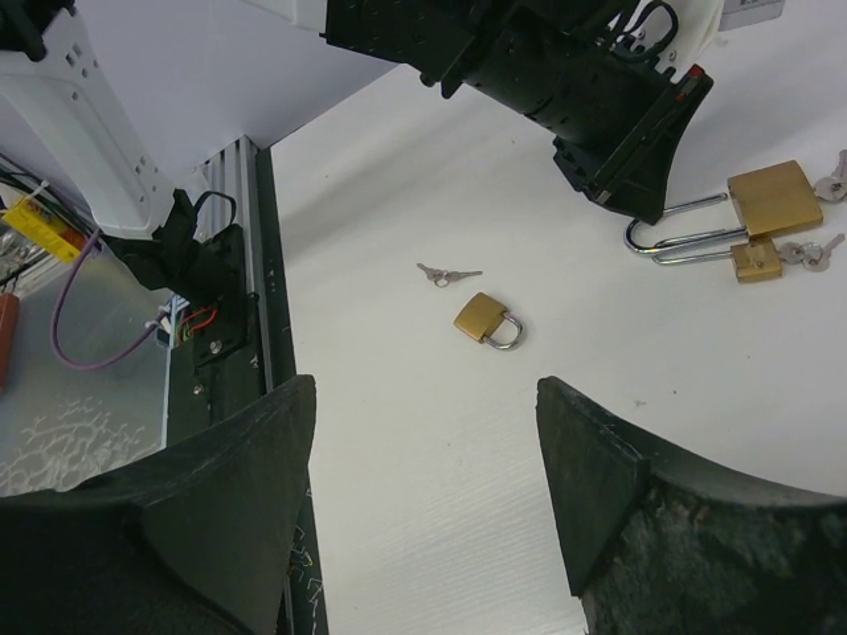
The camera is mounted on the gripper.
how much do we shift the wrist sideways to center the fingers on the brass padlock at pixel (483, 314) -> That's 46 millimeters right.
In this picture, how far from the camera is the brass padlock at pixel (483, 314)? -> About 430 millimeters from the camera.
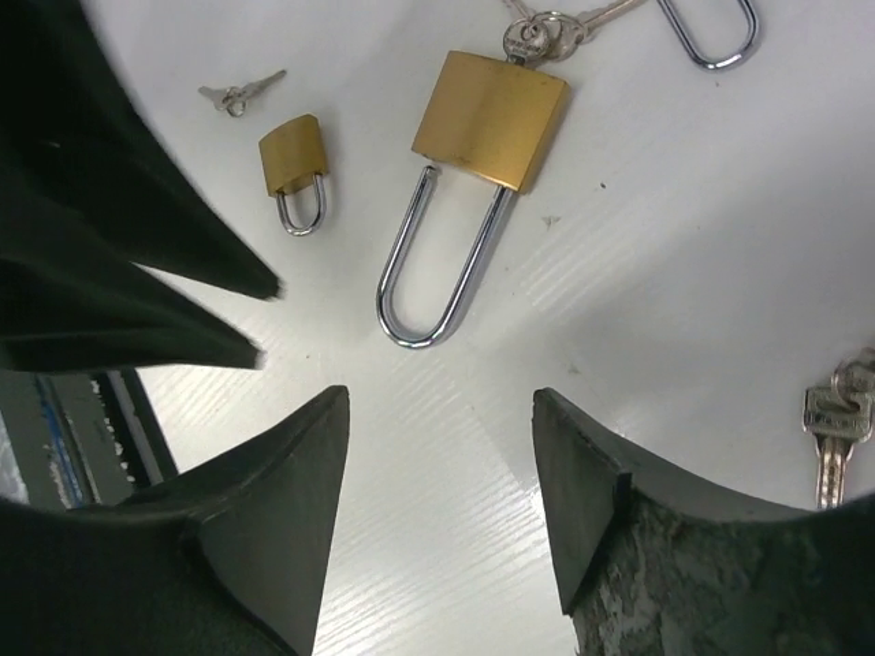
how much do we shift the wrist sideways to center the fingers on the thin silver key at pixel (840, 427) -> That's 126 millimeters right.
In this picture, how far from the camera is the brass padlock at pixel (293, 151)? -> About 271 millimeters from the camera.
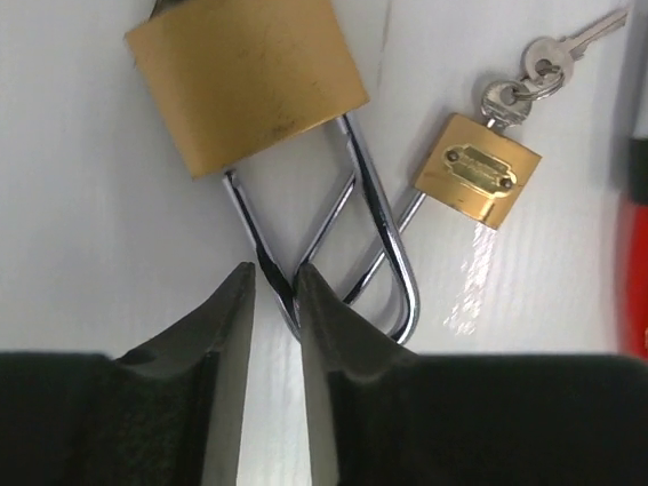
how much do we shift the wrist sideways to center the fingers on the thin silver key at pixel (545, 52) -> That's 81 millimeters right.
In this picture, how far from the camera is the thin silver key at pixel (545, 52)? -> About 131 millimeters from the camera.
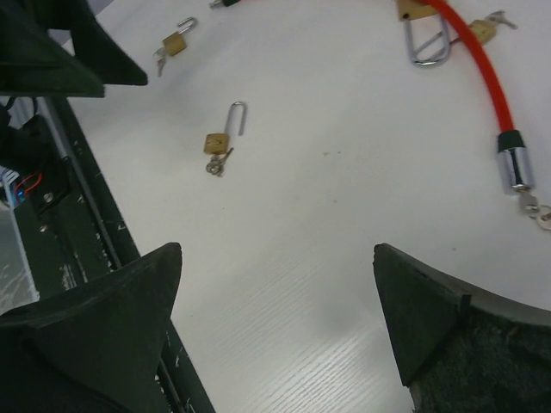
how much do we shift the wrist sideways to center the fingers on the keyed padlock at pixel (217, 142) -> That's 81 millimeters left.
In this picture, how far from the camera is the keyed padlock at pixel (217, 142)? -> About 444 millimeters from the camera.
